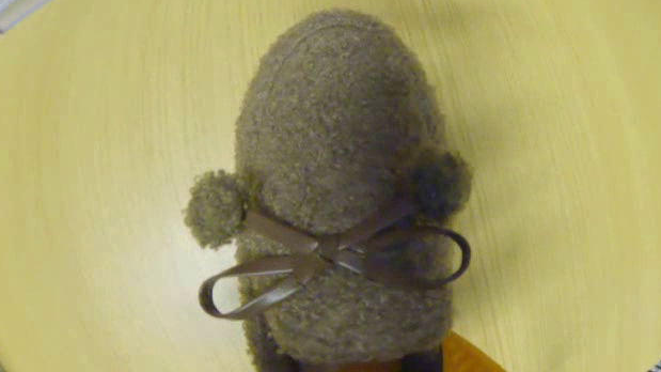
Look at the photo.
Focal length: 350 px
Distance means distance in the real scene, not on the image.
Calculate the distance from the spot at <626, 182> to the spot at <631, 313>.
12.0 centimeters
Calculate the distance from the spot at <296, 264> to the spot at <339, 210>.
2.1 centimeters
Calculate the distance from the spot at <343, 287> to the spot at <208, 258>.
8.9 centimeters
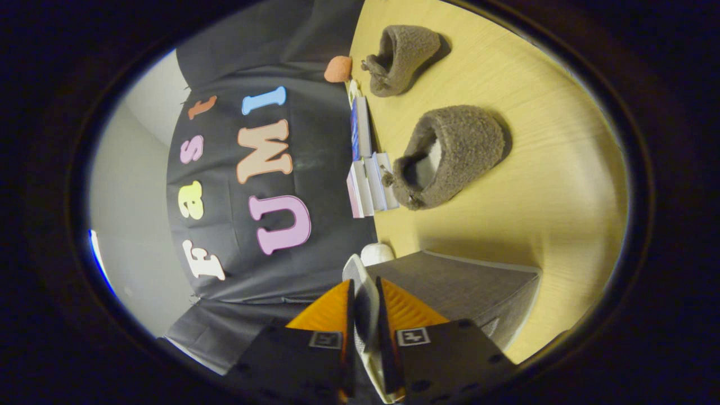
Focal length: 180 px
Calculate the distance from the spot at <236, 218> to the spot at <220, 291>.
57.1 centimeters
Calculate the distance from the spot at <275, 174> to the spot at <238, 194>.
24.0 centimeters
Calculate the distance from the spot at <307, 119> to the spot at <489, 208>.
98.2 centimeters
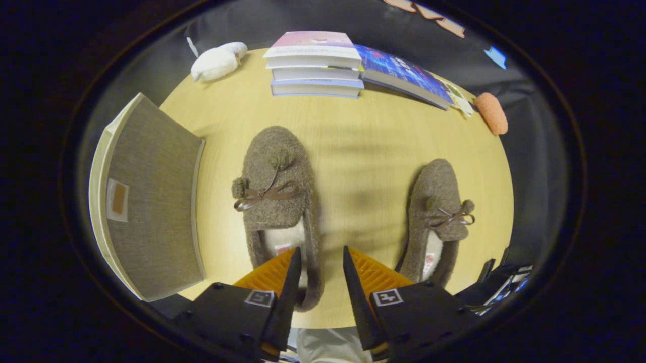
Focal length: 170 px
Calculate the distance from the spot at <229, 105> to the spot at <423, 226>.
38.9 centimeters
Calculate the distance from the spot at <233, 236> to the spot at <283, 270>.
12.5 centimeters
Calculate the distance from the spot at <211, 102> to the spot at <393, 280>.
42.4 centimeters
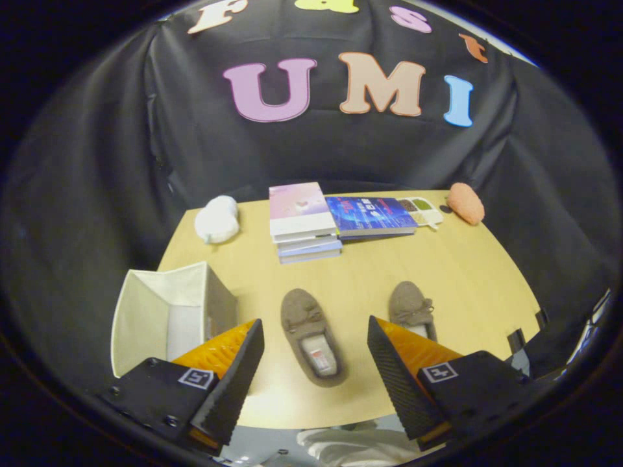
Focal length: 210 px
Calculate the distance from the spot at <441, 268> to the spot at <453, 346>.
25.2 centimeters
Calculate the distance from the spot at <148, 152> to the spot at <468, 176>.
147.9 centimeters
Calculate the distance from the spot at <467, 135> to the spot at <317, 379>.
117.5 centimeters
